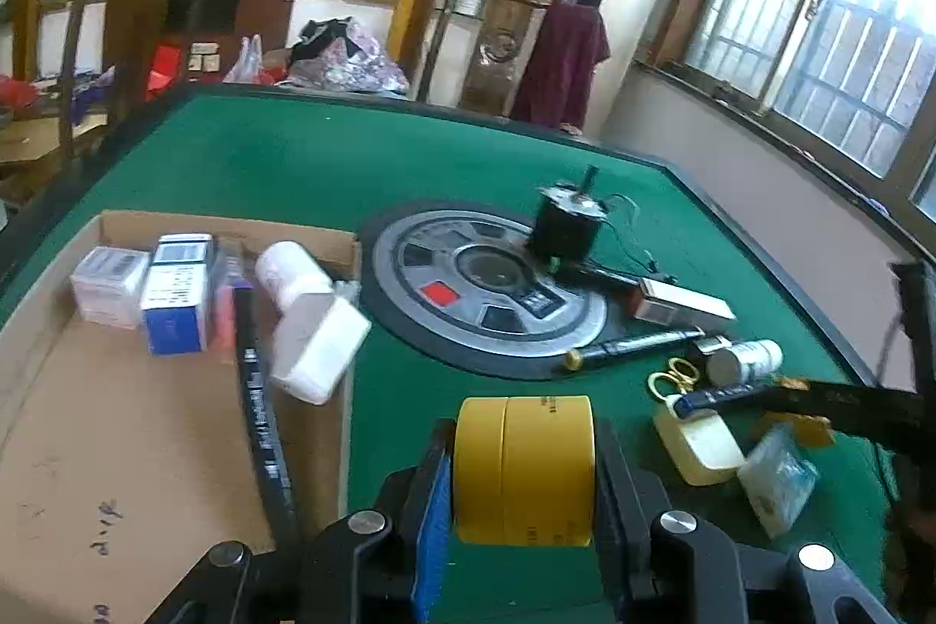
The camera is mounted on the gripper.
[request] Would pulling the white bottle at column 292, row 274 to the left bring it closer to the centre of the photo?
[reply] No
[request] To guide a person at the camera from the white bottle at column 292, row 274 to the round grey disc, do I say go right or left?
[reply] Right
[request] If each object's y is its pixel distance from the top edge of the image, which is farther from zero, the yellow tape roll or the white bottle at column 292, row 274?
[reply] The yellow tape roll
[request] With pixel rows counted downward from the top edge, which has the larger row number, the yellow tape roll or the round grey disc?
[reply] The yellow tape roll
